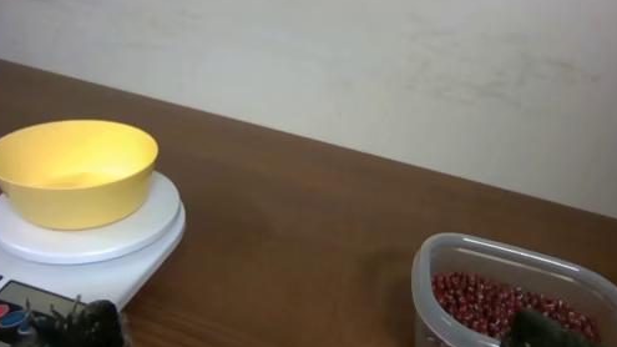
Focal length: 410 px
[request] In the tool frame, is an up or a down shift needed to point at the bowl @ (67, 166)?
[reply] Down
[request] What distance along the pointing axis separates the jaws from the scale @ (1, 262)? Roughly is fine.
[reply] 163 millimetres
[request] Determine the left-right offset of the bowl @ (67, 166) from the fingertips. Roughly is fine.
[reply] 229 millimetres to the left
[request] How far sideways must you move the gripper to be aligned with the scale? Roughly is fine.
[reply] 228 millimetres to the left
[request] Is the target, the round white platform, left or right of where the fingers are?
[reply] Left
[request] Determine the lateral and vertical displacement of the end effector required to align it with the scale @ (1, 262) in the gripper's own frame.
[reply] 228 millimetres to the left; 104 millimetres down
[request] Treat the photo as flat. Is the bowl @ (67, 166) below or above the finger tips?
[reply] Above
